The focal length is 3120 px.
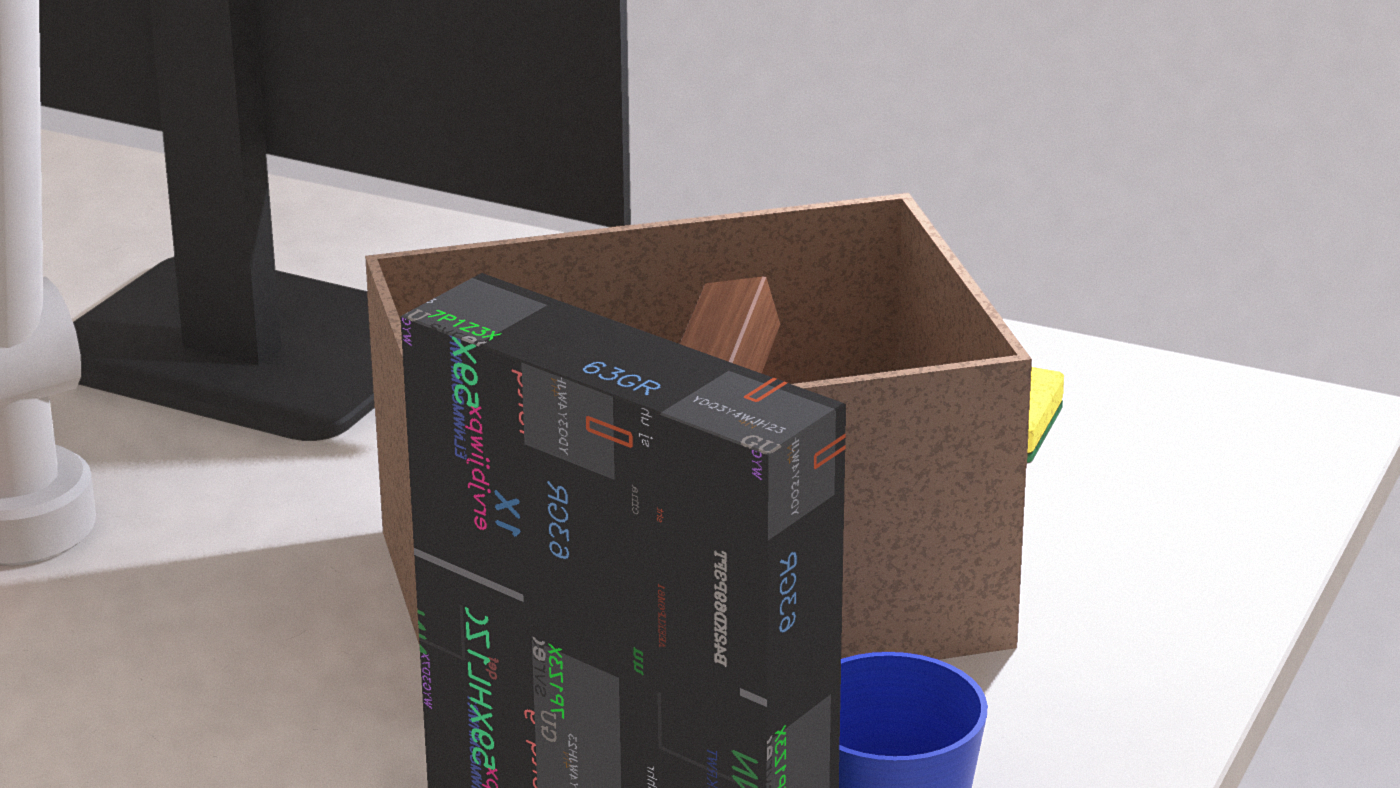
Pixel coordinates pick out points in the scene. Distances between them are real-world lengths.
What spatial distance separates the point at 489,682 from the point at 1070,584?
1.292ft

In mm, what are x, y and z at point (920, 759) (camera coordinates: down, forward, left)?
(160, 1370, -97)

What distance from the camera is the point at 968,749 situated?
4.547 feet

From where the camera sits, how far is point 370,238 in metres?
2.05

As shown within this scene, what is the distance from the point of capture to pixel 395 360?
1.57m

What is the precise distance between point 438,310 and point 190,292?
554 mm

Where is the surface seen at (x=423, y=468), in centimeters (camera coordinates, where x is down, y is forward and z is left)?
(3.3, 138.4, 12.3)

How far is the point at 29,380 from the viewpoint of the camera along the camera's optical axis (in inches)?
65.33

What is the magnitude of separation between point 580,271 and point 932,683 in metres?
0.35

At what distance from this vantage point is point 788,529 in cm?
127.5

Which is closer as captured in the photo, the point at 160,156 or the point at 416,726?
the point at 416,726

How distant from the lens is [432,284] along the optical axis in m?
1.66

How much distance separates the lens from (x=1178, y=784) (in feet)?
4.97

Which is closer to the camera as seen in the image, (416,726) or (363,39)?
(416,726)

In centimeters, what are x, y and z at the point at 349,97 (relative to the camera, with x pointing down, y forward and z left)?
(-17.0, 179.0, 20.1)

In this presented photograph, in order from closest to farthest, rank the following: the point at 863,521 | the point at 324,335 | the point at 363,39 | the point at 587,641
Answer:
the point at 587,641 < the point at 863,521 < the point at 363,39 < the point at 324,335

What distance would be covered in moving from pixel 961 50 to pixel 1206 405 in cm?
275.5

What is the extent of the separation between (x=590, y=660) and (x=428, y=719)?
0.12 metres

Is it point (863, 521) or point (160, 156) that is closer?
point (863, 521)

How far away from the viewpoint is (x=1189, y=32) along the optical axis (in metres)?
4.61

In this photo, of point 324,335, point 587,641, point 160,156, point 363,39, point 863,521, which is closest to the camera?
point 587,641

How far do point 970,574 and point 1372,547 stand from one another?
72.36 inches

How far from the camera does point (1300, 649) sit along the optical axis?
1644mm
